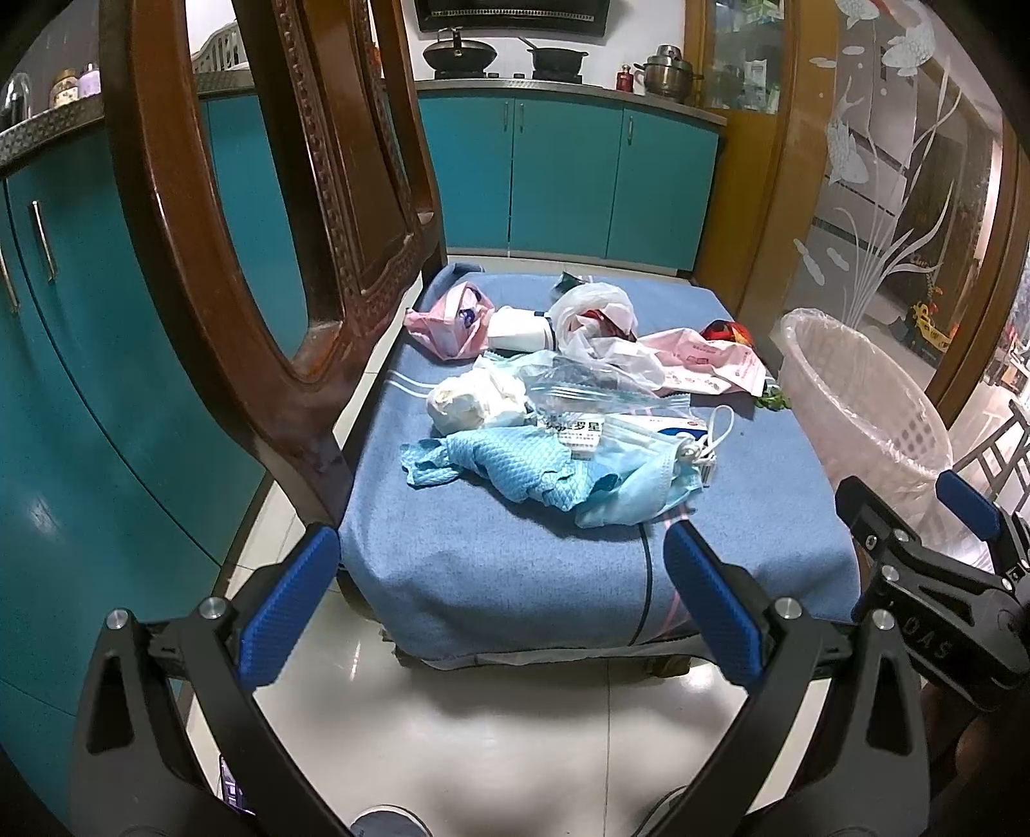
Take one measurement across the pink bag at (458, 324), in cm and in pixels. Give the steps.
Physical size ≈ 8.1 cm
Edges: (422, 345), (493, 305)
Apparent size = √((493 - 422)² + (345 - 305)²) = 81 px
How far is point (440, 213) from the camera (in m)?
0.470
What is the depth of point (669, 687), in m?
0.471
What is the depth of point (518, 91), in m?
1.107
